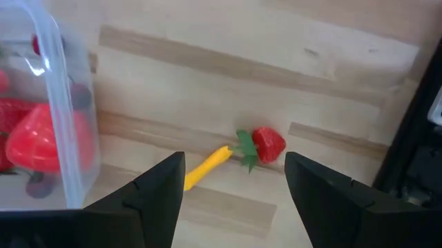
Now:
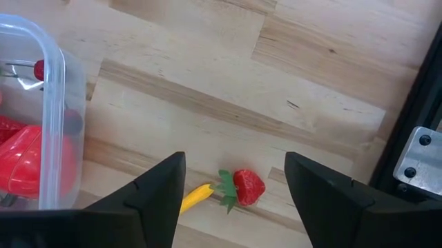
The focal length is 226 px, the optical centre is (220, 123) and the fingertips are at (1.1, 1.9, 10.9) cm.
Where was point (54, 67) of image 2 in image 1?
[49, 41]
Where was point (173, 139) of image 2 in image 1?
[186, 104]
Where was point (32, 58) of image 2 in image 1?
[29, 33]
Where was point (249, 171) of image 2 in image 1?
[268, 128]
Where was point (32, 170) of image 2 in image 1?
[52, 147]
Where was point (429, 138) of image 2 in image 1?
out of view
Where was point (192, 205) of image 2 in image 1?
[212, 168]
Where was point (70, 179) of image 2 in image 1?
[88, 155]
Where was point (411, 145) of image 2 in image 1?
out of view
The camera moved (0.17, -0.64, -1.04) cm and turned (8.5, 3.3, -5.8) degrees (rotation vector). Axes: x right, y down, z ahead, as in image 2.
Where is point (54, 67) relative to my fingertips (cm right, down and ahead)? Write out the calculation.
Match in image 1: (49, 41)
Lens distortion: small, but the point shifts too little to triangulate reliably
Depth by eye: about 14.1 cm
Right of the camera = (x - centre x) * depth / focal length = (54 - 220) * 14.1 / 226 = -10.4 cm
Down from the camera = (y - centre y) * depth / focal length = (67 - 123) * 14.1 / 226 = -3.5 cm
Offset = (right, down, depth) - fingertips = (-10.4, -3.5, 14.1) - (1.1, 1.9, 10.9) = (-11.5, -5.4, 3.2) cm
Would the fingertips close on that exact spot? no
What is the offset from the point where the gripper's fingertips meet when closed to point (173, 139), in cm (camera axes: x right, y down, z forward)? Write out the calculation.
Match in image 1: (186, 104)
Lens distortion: small
Without the rotation = (186, 104) rotated by (-8.5, -3.3, 5.8) degrees = (173, 133)
Disparity in y = 133 - 139 = -6 px, too small to triangulate
Depth by eye: about 21.6 cm
Right of the camera = (x - centre x) * depth / focal length = (173 - 220) * 21.6 / 226 = -4.5 cm
Down from the camera = (y - centre y) * depth / focal length = (139 - 123) * 21.6 / 226 = 1.5 cm
Offset = (right, down, depth) - fingertips = (-4.5, 1.5, 21.6) - (1.1, 1.9, 10.9) = (-5.6, -0.4, 10.7) cm
Would the fingertips close on that exact spot? no
